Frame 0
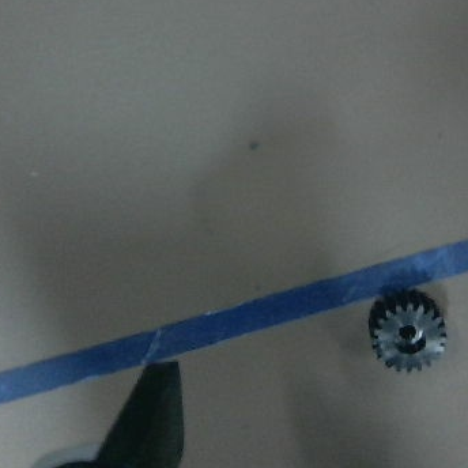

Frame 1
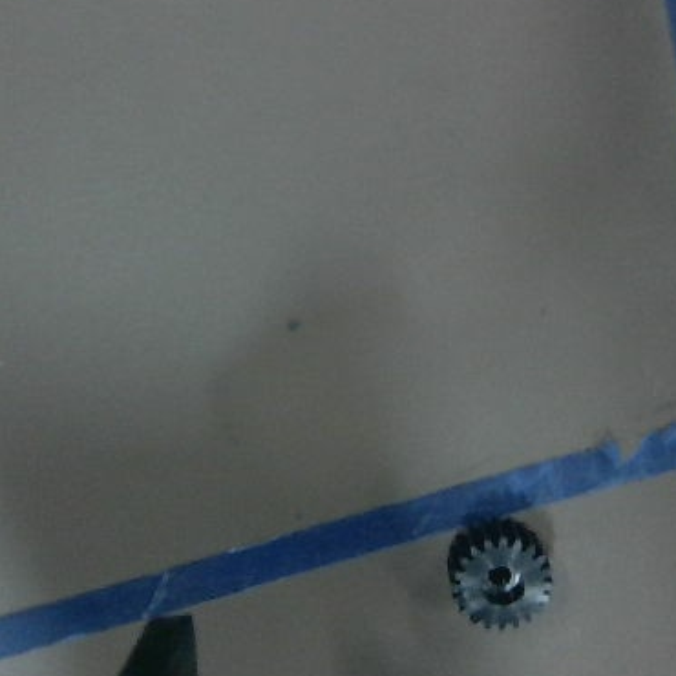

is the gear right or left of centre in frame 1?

right

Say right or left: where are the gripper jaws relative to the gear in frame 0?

left

